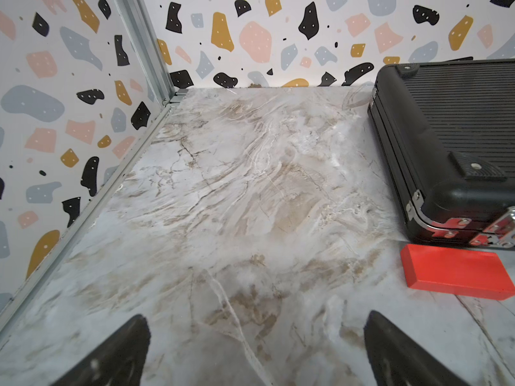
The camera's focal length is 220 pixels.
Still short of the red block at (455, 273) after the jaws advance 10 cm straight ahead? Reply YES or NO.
NO.

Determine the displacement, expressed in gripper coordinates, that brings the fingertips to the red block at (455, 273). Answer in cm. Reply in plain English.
It's 14.2 cm right, 2.6 cm down and 5.4 cm forward in the gripper's frame.

